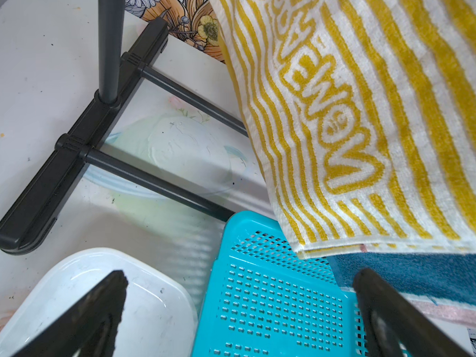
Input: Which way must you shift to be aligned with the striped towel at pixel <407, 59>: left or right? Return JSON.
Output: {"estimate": "right"}
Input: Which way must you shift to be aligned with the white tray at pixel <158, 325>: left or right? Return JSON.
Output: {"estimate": "left"}
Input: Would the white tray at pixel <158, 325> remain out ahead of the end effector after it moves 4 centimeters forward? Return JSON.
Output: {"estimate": true}
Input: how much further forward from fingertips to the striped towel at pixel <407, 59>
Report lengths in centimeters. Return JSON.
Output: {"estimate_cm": 5.4}
